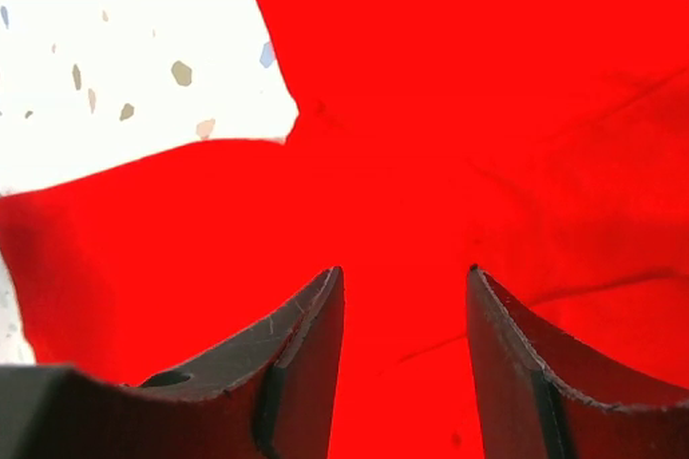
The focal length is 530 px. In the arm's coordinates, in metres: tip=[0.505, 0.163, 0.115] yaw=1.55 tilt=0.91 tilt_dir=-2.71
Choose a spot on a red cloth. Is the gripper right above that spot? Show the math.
Red cloth: at (526, 88)
Where the gripper would land: (510, 242)
Error right in the picture: about 0.007 m
Error up in the picture: about 0.066 m
Picture right, in the arm's axes = (cos(yaw), sin(yaw)) = (cos(1.55), sin(1.55)) = (0.021, 1.000)
Picture up, in the arm's axes = (-sin(yaw), cos(yaw)) = (-1.000, 0.021)
Move = error right * picture right + error up * picture up = 0.007 * (0.021, 1.000) + 0.066 * (-1.000, 0.021) = (-0.066, 0.008) m
Target = tip + move = (0.505, 0.163) + (-0.066, 0.008) = (0.439, 0.171) m
Length of the move = sqrt((-0.066)^2 + 0.008^2) = 0.066 m
Lined up (within 0.02 m)? 0.066 >= 0.02, so no
